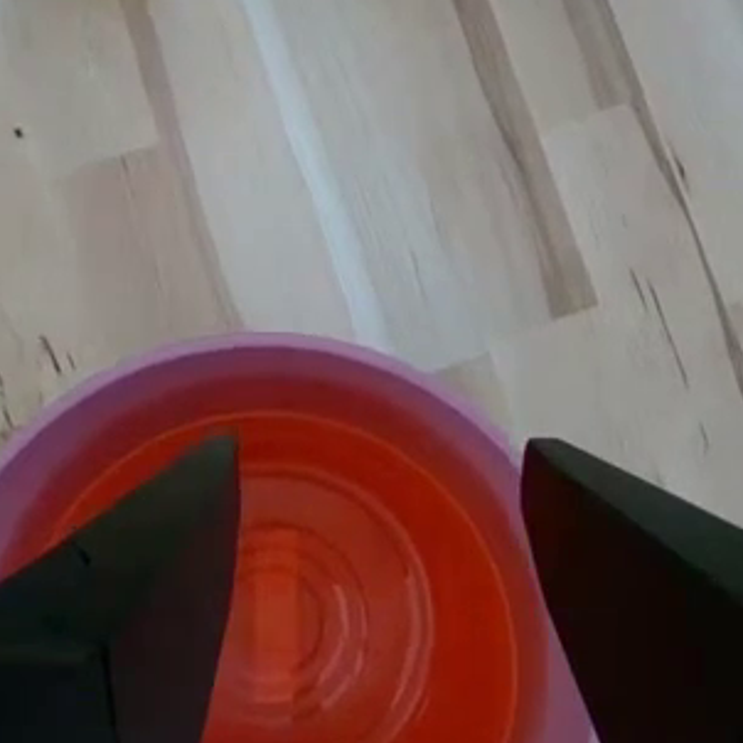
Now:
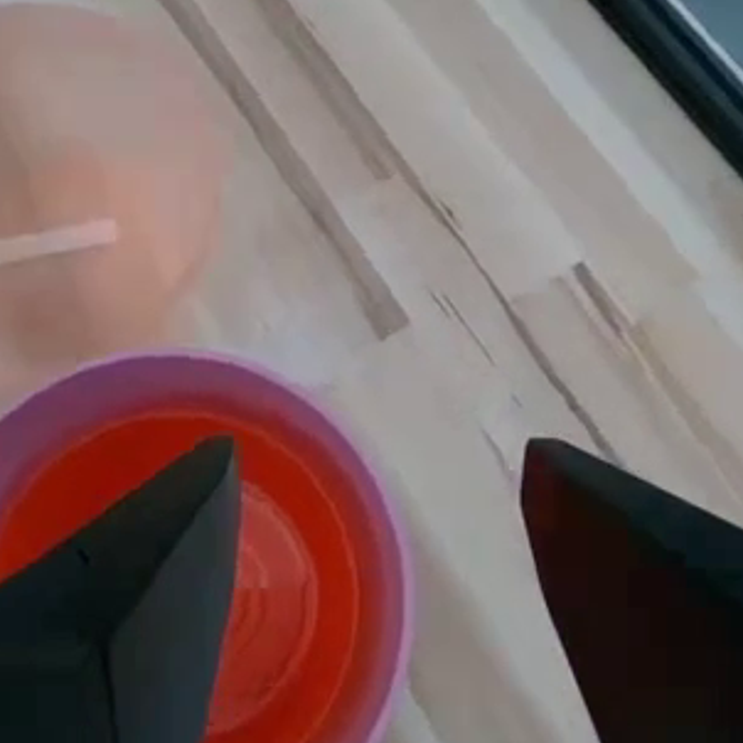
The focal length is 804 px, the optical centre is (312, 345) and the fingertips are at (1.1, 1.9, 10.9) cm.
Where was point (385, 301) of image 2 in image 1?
[572, 272]
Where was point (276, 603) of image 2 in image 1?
[379, 633]
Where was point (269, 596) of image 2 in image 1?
[371, 621]
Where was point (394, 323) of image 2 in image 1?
[577, 302]
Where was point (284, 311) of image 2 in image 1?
[439, 252]
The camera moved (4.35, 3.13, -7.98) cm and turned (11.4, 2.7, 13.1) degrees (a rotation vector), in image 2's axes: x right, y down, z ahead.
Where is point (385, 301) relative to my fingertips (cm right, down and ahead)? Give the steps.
Match in image 1: (572, 272)
Lens distortion: small
With the camera's turn undone = (572, 272) rotated by (-11.4, -2.7, -13.1) degrees = (525, 379)
Disparity in x = 525 - 385 = 140 px
Pixels from centre = 525 - 312 = 213 px
Depth = (focal length * move right - pixels from centre * move ahead) / disparity = (804 * 4.35 - 213 * (-7.98)) / 140 = (3497.4 - (-1699.74)) / 140 = 5197.14 / 140 = 37.1 cm
Right of the camera = (x - centre x) * depth / focal length = (385 - 312) * 37.1 / 804 = 3.4 cm
Down from the camera = (y - centre y) * depth / focal length = (301 - 345) * 37.1 / 804 = -2.0 cm
Offset = (right, down, depth) - fingertips = (3.4, -2.0, 37.1) - (1.1, 1.9, 10.9) = (2.3, -3.9, 26.2) cm
Between the fingers? no
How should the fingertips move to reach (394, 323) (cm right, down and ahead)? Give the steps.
Match in image 1: (577, 302)
Lens distortion: small
With the camera's turn undone = (577, 302) rotated by (-11.4, -2.7, -13.1) degrees = (538, 407)
Disparity in x = 538 - 394 = 144 px
Pixels from centre = 538 - 312 = 226 px
Depth = (focal length * move right - pixels from centre * move ahead) / disparity = (804 * 4.35 - 226 * (-7.98)) / 144 = (3497.4 - (-1803.48)) / 144 = 5300.88 / 144 = 36.8 cm
Right of the camera = (x - centre x) * depth / focal length = (394 - 312) * 36.8 / 804 = 3.8 cm
Down from the camera = (y - centre y) * depth / focal length = (323 - 345) * 36.8 / 804 = -1.0 cm
Offset = (right, down, depth) - fingertips = (3.8, -1.0, 36.8) - (1.1, 1.9, 10.9) = (2.7, -2.9, 25.9) cm
Between the fingers? no
